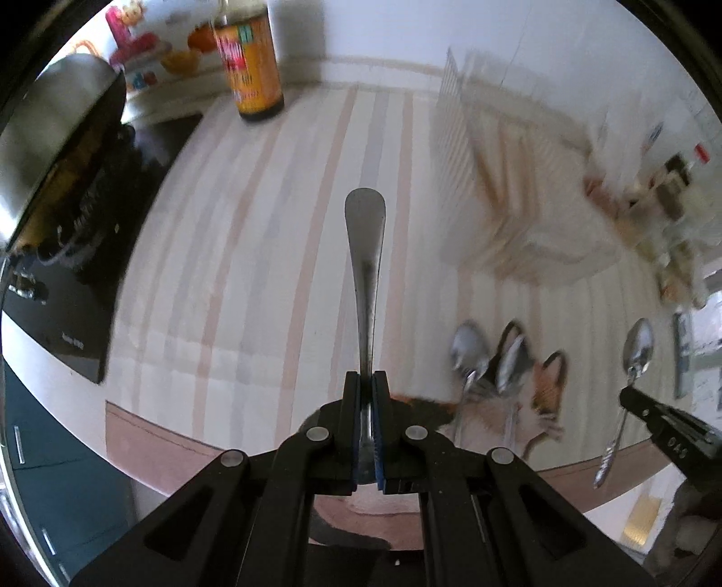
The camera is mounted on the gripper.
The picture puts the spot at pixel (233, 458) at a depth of 61mm.
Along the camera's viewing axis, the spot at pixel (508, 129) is 322mm out.
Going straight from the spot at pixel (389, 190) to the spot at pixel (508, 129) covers 252mm.
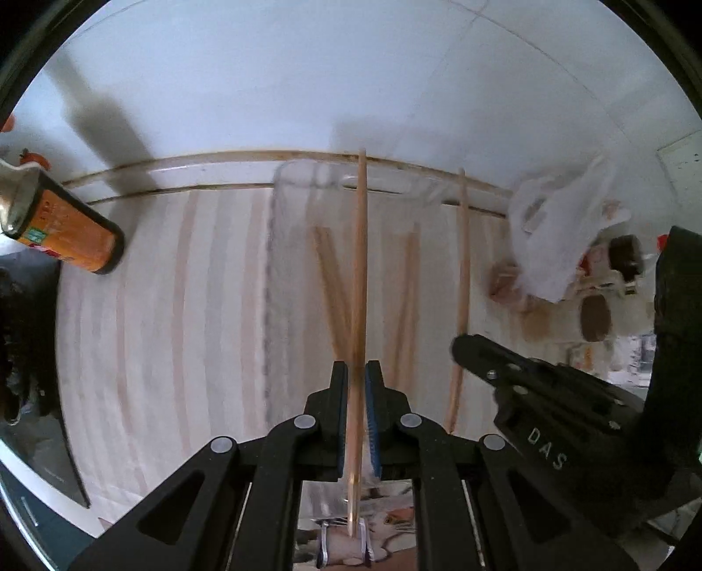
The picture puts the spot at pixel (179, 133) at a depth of 173mm.
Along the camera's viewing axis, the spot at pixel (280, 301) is 257mm out.
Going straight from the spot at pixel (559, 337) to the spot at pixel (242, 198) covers 416mm.
